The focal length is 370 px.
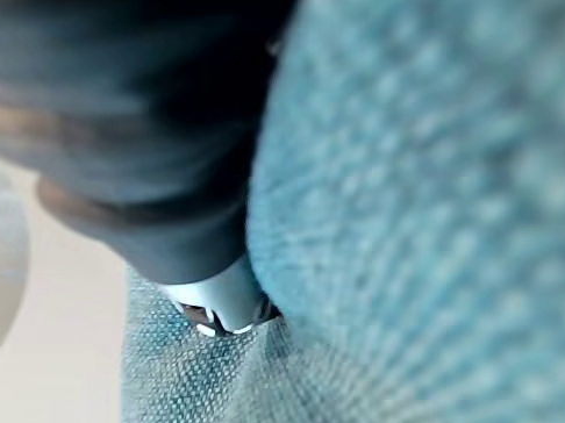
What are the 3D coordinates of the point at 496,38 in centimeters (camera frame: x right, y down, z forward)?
(2.8, -2.2, 5.0)

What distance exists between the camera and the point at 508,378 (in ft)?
0.161

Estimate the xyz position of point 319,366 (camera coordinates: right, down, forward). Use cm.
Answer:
(0.8, 3.4, 7.7)

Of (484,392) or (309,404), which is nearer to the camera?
(484,392)

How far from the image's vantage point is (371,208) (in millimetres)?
61

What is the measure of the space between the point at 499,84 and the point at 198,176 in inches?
1.88

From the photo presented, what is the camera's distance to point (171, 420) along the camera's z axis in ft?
0.324

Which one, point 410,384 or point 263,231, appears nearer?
point 410,384

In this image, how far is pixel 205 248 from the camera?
0.088 meters

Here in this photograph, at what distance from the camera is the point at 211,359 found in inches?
3.88

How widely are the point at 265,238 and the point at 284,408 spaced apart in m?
0.039

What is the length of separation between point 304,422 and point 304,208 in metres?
0.046

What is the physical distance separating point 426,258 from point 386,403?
0.097 feet

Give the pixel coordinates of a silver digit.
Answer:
[217,300]

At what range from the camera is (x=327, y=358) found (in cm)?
7.6

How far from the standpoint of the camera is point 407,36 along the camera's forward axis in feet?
0.178

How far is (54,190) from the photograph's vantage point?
74 millimetres
